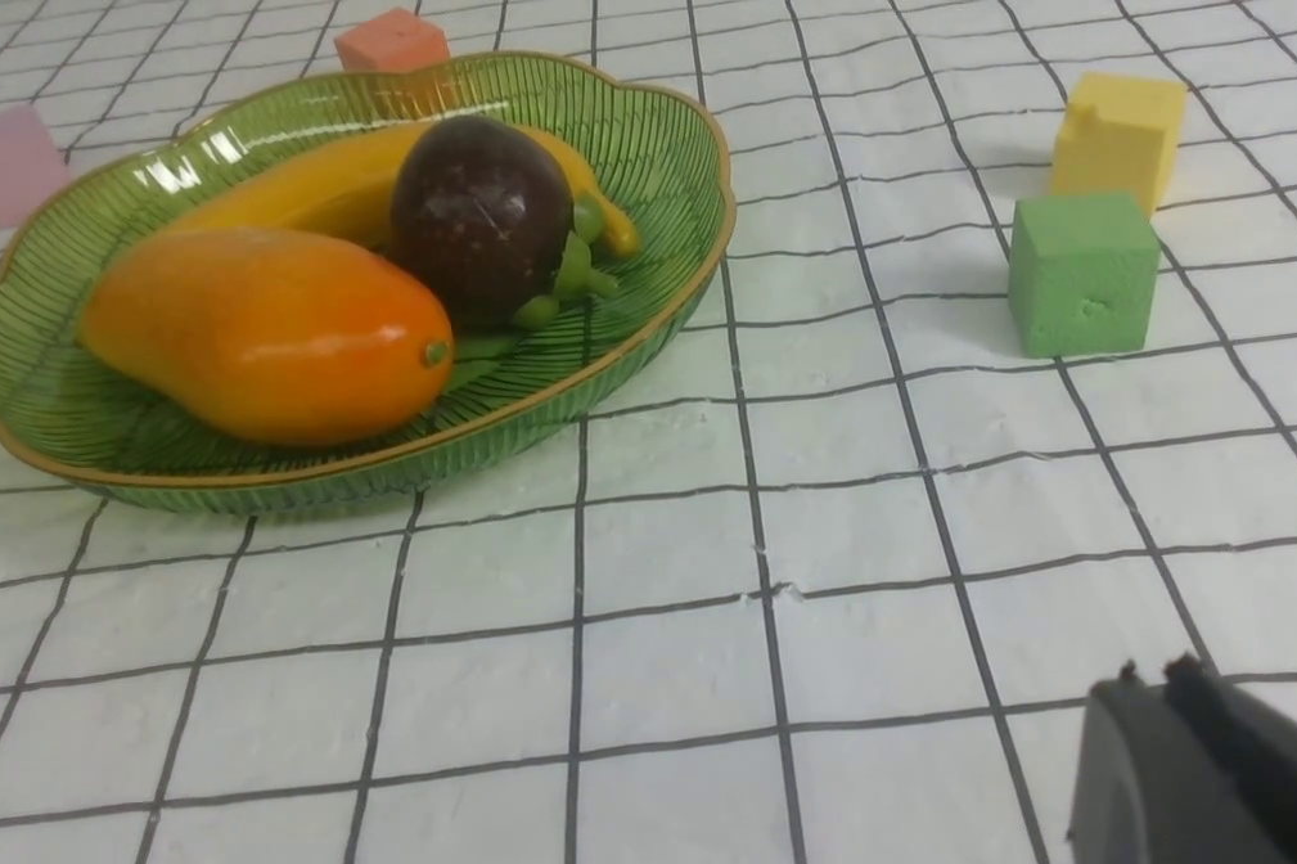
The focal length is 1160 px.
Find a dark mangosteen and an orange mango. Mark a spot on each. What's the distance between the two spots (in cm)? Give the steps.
Dark mangosteen: at (480, 217), depth: about 34.9 cm
Orange mango: at (268, 331), depth: about 30.5 cm
Gap in the image plane: about 6.1 cm
Depth gap = 34.9 - 30.5 = 4.4 cm
Total distance = sqrt(gap in the image plane^2 + depth gap^2) = sqrt(6.1^2 + 4.4^2) = 7.5 cm
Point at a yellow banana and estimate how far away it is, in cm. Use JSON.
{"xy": [293, 190], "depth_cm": 38.8}
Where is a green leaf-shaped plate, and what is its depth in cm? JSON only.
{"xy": [22, 386], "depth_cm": 36.2}
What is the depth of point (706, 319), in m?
0.379
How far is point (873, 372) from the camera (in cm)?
34.8
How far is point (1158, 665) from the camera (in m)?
0.260
